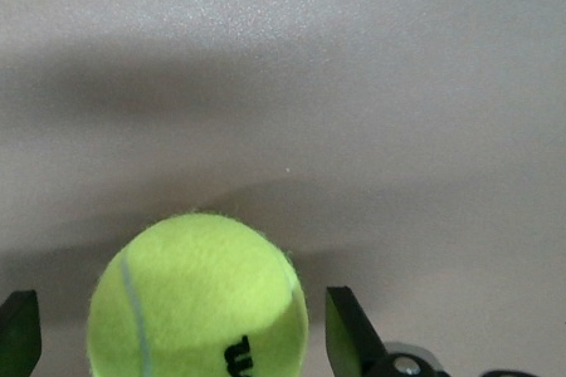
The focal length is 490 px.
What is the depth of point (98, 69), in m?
0.17
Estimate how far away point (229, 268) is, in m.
0.14
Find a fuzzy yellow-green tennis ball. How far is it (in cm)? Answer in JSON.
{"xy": [196, 327], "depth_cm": 13.0}
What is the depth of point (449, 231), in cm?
18.7
